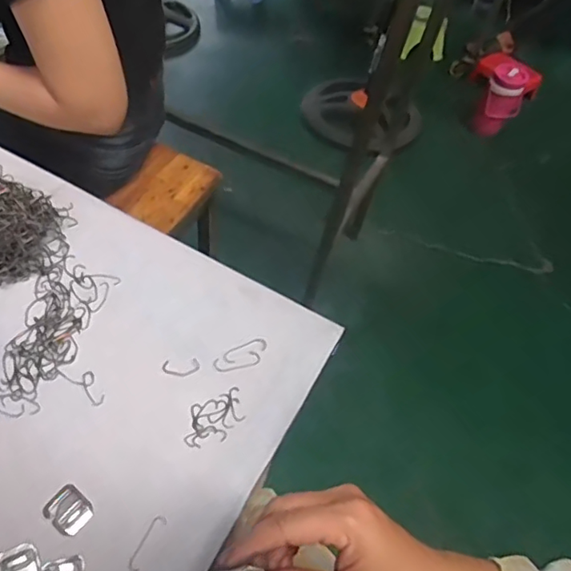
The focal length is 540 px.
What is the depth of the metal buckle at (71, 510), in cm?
45.2
